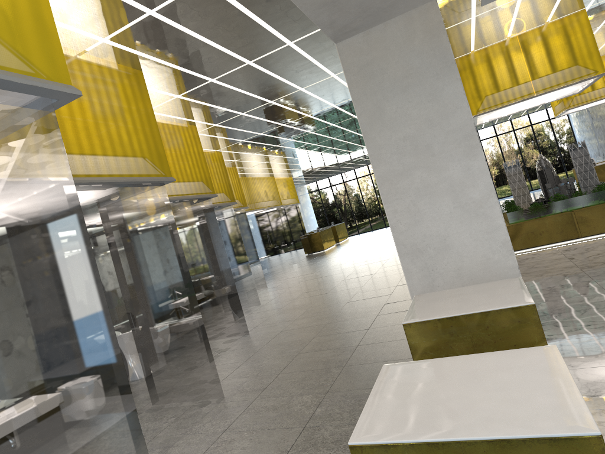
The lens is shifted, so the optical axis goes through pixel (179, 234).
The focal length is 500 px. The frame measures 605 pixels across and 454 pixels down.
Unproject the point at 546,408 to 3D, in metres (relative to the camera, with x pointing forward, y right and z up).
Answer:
(2.92, 2.12, -1.00)

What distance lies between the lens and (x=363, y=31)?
8.47m

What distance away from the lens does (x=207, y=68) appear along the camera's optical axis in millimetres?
9713

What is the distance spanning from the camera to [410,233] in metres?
8.43

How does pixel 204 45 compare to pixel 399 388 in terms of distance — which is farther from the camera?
pixel 204 45

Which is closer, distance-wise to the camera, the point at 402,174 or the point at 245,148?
the point at 402,174

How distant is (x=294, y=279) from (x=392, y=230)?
15866 mm

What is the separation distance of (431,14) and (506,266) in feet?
13.5

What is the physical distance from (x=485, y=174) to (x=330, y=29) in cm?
329

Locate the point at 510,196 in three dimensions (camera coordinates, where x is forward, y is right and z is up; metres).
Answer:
(40.44, 26.49, 3.06)

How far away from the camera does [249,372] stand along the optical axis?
986 centimetres

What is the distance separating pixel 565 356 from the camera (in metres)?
6.47

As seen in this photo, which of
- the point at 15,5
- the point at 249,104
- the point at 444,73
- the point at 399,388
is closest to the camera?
the point at 15,5

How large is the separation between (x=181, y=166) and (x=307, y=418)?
740cm

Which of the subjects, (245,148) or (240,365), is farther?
(245,148)

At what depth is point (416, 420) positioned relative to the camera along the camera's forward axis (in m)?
3.23

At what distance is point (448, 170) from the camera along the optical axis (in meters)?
8.06

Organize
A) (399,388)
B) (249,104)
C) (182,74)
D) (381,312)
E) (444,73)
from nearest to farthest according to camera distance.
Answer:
(399,388) < (444,73) < (182,74) < (381,312) < (249,104)

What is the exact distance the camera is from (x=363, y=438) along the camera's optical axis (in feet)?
10.4

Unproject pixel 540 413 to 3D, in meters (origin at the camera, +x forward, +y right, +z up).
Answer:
(2.88, 2.06, -1.02)

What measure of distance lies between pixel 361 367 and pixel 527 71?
10.8 m

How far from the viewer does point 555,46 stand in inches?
529

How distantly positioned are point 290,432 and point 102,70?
593 centimetres
